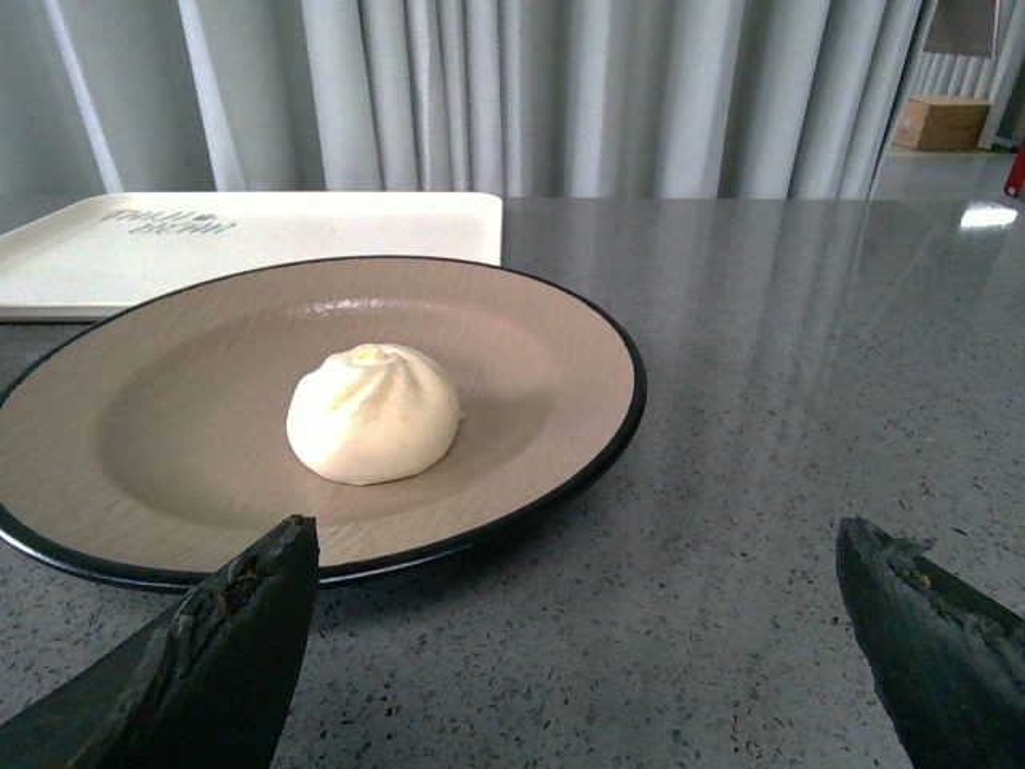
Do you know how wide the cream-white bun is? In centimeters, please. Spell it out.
six centimetres
